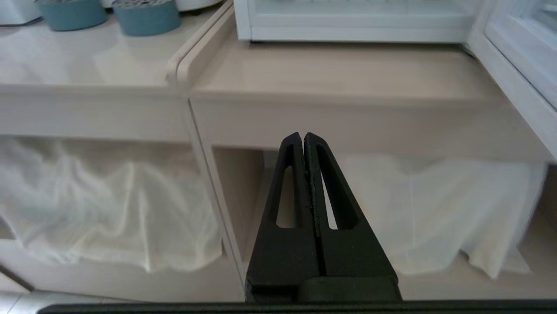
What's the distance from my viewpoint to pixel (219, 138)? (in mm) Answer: 439 mm
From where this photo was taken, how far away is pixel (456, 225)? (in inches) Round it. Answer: 24 in
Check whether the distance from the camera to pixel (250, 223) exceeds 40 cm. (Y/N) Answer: Y
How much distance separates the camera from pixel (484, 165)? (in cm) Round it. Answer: 52 cm
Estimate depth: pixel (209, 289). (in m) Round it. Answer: 0.85 m
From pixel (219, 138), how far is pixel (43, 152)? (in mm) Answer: 642 mm
